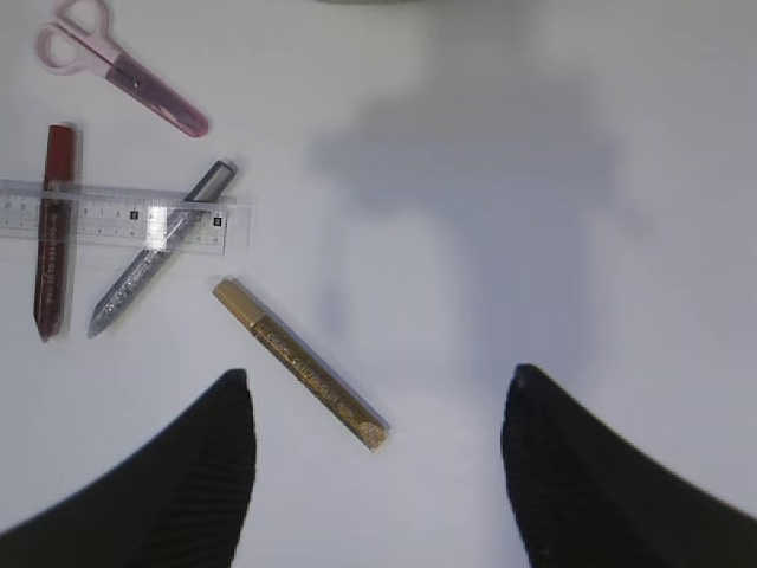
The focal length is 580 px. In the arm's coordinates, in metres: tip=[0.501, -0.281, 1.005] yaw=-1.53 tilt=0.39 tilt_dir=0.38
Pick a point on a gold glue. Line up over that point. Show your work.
Gold glue: pixel (301, 363)
Where the gripper would land: (419, 283)
Gap right in the picture: about -0.067 m
Gap up in the picture: about -0.044 m
Picture right, in the arm's axes = (cos(yaw), sin(yaw)) = (cos(-1.53), sin(-1.53)) = (0.041, -0.999)
Picture up, in the arm's axes = (-sin(yaw), cos(yaw)) = (0.999, 0.041)
Move = gap right * picture right + gap up * picture up = -0.067 * (0.041, -0.999) + (-0.044) * (0.999, 0.041) = (-0.047, 0.065) m
New position = tip + move = (0.501, -0.281) + (-0.047, 0.065) = (0.454, -0.216) m
Distance to move = sqrt((-0.047)^2 + 0.065^2) = 0.080 m
Lined up before moving (within 0.02 m)? 0.080 >= 0.02, so no
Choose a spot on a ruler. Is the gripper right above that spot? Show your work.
Ruler: pixel (114, 214)
Where the gripper would land: (419, 283)
Gap right in the picture: about -0.177 m
Gap up in the picture: about 0.041 m
Picture right, in the arm's axes = (cos(yaw), sin(yaw)) = (cos(-1.53), sin(-1.53)) = (0.041, -0.999)
Picture up, in the arm's axes = (-sin(yaw), cos(yaw)) = (0.999, 0.041)
Move = gap right * picture right + gap up * picture up = -0.177 * (0.041, -0.999) + 0.041 * (0.999, 0.041) = (0.034, 0.179) m
New position = tip + move = (0.501, -0.281) + (0.034, 0.179) = (0.535, -0.102) m
Distance to move = sqrt(0.034^2 + 0.179^2) = 0.182 m
Lined up (within 0.02 m)? 0.182 >= 0.02, so no
